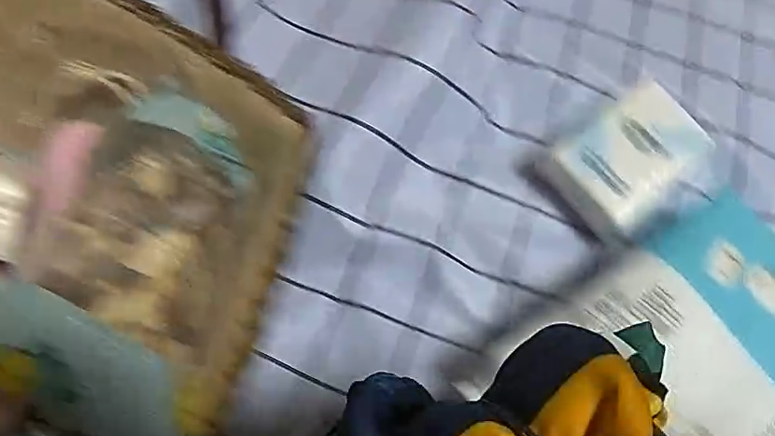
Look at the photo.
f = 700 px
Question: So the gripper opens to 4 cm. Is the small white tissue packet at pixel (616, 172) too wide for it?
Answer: Yes.

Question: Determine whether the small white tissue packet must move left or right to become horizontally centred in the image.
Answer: left

